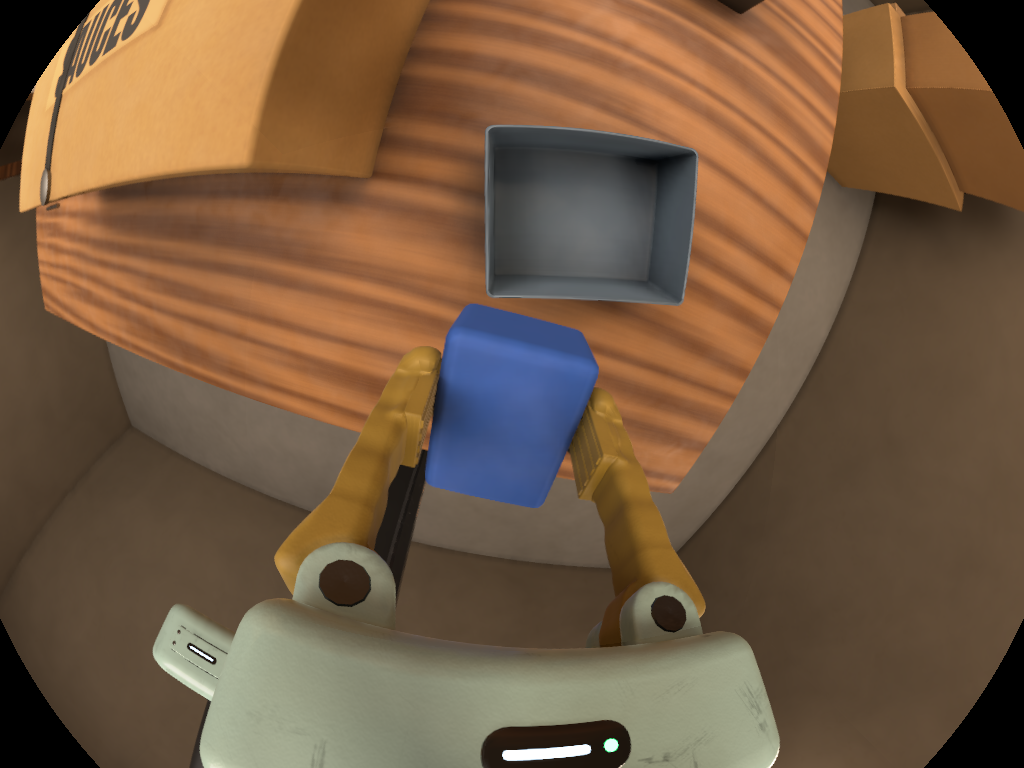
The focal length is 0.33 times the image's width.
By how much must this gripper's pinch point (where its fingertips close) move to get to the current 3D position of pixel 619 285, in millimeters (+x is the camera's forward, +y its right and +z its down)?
(156, 100, -97)

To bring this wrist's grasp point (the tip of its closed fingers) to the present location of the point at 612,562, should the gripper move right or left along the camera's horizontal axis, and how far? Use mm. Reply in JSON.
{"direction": "right", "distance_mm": 30}

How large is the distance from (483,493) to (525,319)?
0.076 meters

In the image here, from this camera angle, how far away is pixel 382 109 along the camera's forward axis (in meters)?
0.217

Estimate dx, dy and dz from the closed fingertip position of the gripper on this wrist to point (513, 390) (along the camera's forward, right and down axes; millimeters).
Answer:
(-19, 2, -5)

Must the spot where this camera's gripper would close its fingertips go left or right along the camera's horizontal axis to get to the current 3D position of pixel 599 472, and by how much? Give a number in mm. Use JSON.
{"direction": "right", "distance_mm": 30}

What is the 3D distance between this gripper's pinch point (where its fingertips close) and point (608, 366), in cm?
25.6

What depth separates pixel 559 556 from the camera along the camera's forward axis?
1.756 meters

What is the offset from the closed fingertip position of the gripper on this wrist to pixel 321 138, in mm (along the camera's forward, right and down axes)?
(23, -125, -170)

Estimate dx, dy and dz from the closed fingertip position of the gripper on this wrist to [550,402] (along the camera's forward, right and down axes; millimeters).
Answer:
(-17, 15, 0)

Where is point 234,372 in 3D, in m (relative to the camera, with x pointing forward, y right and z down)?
(0.367, -0.391, -0.016)

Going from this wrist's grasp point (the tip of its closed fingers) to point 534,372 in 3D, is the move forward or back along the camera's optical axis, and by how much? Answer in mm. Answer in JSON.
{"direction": "back", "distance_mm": 22}

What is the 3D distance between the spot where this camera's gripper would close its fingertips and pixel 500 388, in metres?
0.020

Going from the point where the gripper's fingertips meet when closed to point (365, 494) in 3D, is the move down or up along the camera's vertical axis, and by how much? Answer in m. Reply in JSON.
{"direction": "down", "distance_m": 0.017}

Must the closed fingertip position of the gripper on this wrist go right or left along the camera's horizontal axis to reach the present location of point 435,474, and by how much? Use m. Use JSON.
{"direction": "left", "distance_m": 0.030}

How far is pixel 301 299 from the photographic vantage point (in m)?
0.323

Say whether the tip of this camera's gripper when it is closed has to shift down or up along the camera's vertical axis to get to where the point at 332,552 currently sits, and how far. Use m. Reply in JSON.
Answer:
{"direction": "down", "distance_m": 0.023}

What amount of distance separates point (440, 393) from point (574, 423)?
0.050m

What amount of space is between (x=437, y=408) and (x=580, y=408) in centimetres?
5.2

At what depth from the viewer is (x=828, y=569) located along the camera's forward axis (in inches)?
30.91
